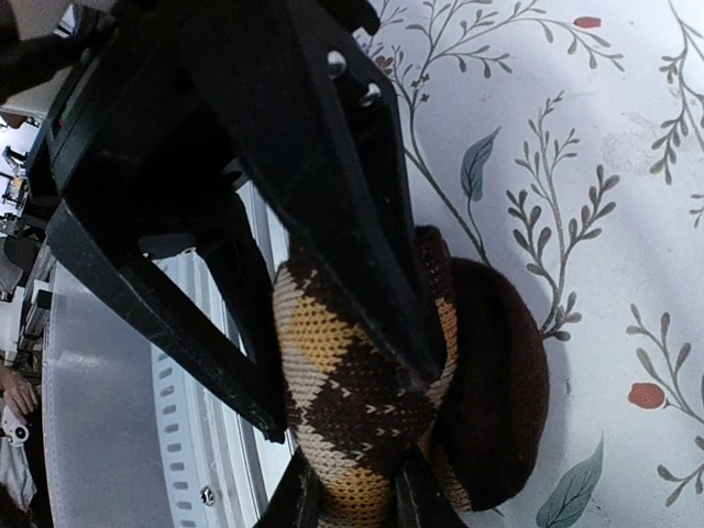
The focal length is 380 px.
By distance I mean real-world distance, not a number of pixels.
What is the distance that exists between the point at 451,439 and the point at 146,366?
0.661 ft

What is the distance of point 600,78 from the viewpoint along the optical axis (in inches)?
3.94

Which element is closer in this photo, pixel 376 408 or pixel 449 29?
pixel 376 408

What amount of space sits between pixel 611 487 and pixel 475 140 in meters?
0.12

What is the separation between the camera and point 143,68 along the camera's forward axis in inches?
2.13

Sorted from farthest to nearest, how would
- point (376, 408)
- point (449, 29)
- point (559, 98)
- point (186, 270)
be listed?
point (186, 270), point (449, 29), point (559, 98), point (376, 408)

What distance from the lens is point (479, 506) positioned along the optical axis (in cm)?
8.2

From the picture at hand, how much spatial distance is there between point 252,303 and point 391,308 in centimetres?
5.7

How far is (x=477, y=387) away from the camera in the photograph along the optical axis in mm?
88

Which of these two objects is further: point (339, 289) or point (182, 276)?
point (182, 276)

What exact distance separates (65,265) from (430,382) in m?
0.09

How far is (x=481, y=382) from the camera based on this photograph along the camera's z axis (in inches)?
3.49

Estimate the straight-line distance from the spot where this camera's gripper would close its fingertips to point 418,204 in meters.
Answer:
0.08

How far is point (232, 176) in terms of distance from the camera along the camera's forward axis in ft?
0.38

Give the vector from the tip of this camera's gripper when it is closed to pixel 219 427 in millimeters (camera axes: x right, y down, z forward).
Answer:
(-65, 26, 65)

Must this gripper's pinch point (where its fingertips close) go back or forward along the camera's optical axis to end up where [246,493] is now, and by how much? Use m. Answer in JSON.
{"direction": "forward", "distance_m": 0.047}

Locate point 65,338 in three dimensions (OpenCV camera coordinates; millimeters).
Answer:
(-349, 92, 355)

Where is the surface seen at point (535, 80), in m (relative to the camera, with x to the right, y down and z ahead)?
(0.066, -0.066, 0.114)

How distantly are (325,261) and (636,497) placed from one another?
0.336 feet

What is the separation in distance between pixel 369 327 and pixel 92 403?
327mm

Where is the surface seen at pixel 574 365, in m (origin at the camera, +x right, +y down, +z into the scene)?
(0.061, 0.029, 0.088)

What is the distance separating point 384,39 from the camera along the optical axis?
6.49 inches

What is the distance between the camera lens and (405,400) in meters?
0.07

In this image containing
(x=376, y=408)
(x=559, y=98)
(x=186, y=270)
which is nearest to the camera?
(x=376, y=408)

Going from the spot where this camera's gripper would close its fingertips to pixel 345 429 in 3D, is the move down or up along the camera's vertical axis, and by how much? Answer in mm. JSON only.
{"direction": "up", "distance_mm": 18}

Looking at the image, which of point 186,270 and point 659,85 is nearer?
point 659,85

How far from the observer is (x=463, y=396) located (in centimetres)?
8.8
